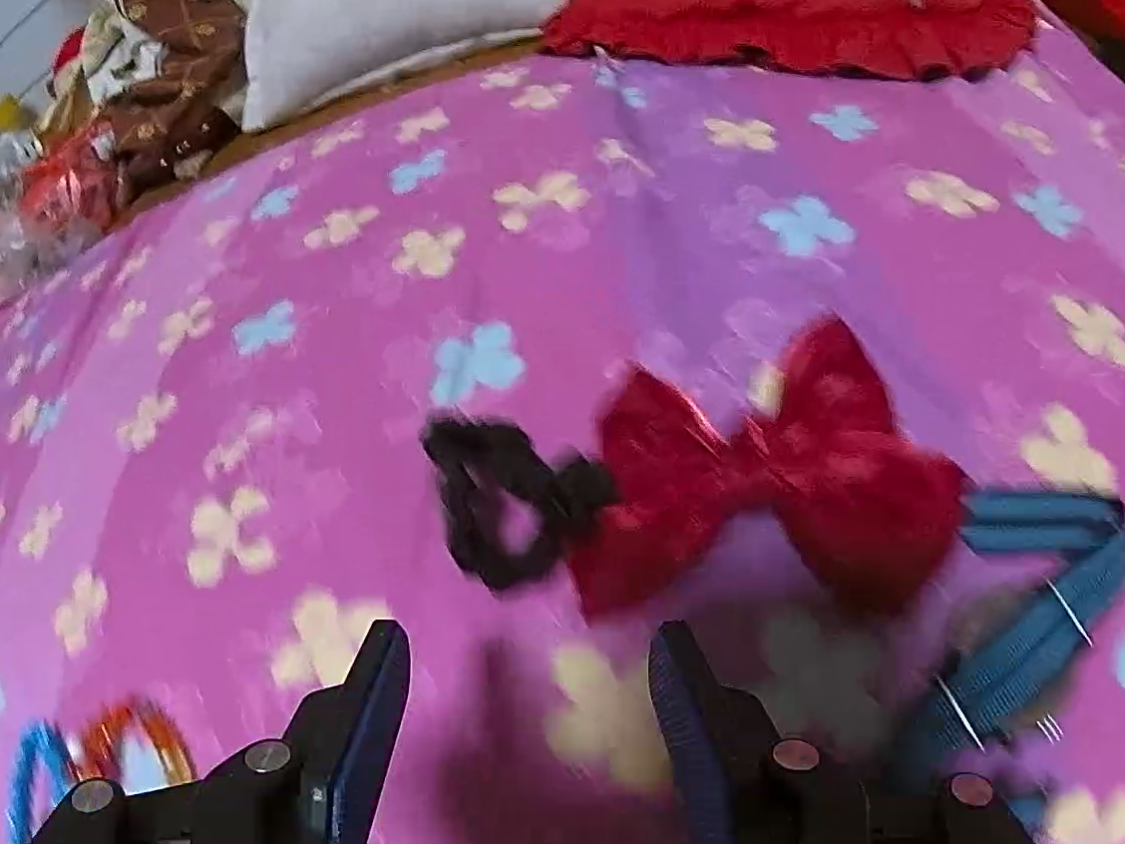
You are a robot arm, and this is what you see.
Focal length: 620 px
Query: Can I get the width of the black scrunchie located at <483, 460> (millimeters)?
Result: 46 millimeters.
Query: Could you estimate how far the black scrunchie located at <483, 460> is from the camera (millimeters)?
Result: 177 millimeters.
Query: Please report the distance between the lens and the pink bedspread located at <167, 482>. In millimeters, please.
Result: 247 millimeters.
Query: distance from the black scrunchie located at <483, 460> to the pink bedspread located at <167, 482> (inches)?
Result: 6.5 inches.
